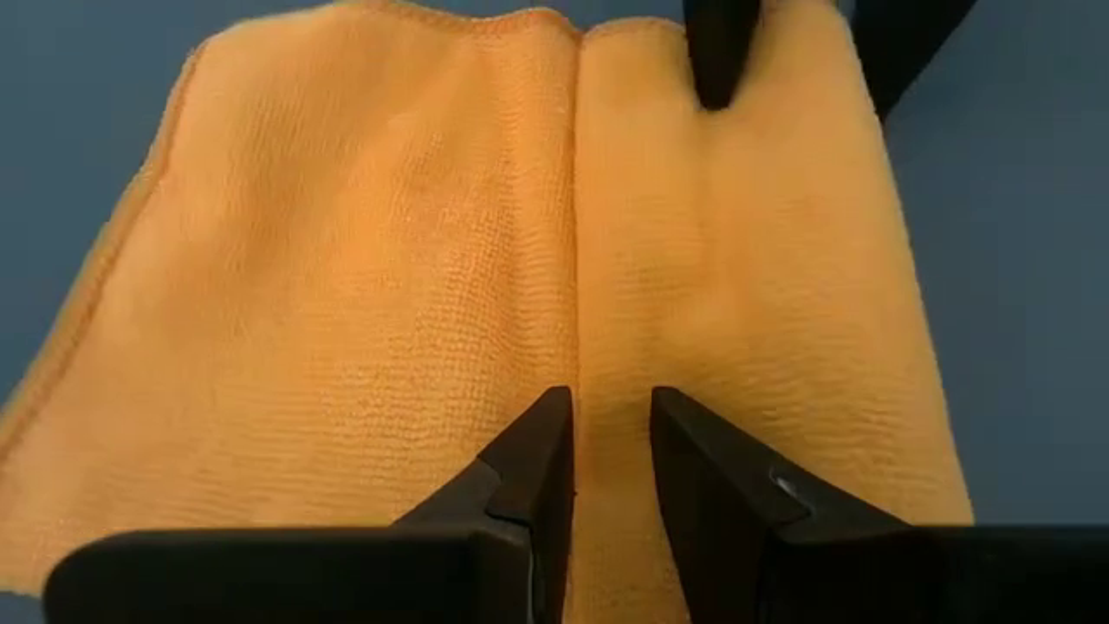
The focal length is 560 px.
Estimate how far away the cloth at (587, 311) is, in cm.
12.3
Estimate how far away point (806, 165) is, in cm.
12.2
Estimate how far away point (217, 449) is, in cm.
11.7
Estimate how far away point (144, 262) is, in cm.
13.4
